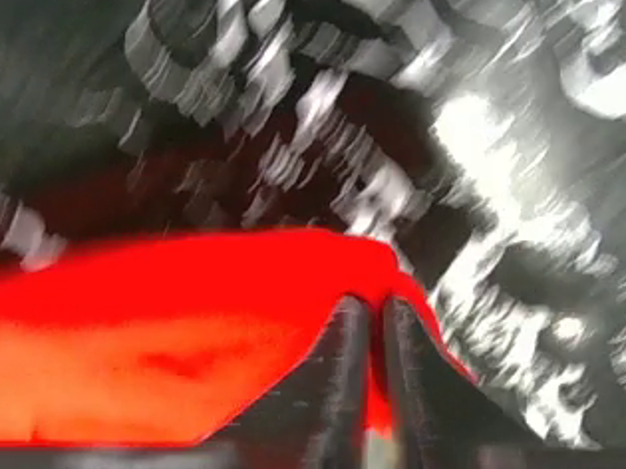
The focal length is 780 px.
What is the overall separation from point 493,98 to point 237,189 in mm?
92

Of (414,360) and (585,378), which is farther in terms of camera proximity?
(585,378)

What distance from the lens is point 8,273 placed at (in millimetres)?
287

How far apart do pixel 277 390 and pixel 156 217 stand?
18.4 centimetres

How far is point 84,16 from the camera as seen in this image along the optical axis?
0.842 ft

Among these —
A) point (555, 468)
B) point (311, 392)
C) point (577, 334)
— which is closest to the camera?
point (555, 468)

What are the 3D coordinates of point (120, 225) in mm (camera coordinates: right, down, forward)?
(-66, -3, 278)

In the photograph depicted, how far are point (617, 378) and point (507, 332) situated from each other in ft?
0.15

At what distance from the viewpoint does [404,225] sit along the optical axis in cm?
26.8

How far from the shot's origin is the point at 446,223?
26.7 cm

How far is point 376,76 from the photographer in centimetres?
25.4

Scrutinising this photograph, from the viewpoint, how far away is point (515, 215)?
10.39 inches

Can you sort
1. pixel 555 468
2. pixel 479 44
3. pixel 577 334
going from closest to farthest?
pixel 555 468, pixel 479 44, pixel 577 334

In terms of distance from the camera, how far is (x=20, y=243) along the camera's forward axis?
0.28 metres

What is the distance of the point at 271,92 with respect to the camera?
0.26m

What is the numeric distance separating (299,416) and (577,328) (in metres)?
0.21

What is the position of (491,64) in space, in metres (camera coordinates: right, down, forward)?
(0.058, -0.056, 0.249)

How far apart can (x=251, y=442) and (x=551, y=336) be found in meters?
0.21

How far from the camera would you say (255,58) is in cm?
25.6

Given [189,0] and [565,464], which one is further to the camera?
[189,0]

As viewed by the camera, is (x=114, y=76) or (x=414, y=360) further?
(x=114, y=76)

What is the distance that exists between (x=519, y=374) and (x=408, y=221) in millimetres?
72

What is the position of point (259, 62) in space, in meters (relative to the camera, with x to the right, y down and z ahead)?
(-0.017, -0.056, 0.256)
